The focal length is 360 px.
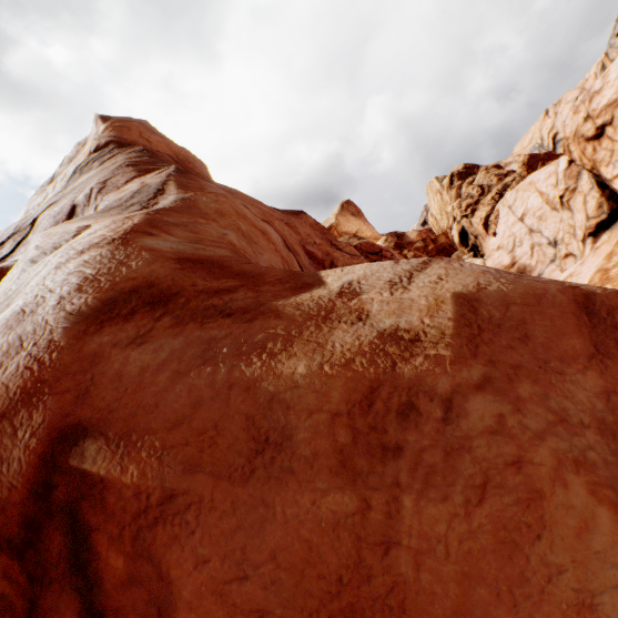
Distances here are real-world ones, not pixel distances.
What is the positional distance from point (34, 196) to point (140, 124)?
5.55 metres

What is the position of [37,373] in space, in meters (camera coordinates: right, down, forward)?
(-2.26, 0.53, 2.98)

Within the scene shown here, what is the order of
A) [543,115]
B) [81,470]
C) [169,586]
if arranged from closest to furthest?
[169,586]
[81,470]
[543,115]

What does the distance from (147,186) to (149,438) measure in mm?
6553

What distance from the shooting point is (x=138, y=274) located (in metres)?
3.52

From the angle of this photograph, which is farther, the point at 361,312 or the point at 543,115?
the point at 543,115

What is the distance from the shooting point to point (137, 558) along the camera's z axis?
2.29 meters

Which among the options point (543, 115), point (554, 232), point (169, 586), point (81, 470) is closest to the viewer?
point (169, 586)

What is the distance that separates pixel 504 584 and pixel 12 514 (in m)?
3.29

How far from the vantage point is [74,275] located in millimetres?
3721

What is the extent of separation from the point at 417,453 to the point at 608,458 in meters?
1.14

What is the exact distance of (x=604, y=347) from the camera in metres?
2.62

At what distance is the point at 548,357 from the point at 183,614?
2937 millimetres

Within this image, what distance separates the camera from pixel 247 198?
33.4 feet

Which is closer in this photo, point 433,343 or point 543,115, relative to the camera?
point 433,343

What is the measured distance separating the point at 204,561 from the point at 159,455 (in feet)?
2.32

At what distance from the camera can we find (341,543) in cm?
202

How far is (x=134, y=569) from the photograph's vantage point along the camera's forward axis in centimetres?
229

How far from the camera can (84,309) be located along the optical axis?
326 cm

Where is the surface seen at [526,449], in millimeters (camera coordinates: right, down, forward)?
(1282, 828, 2071)

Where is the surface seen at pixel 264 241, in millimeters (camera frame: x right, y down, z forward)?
(-796, -1228, 6441)

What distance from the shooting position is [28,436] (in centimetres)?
269

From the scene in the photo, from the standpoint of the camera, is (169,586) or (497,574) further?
(169,586)
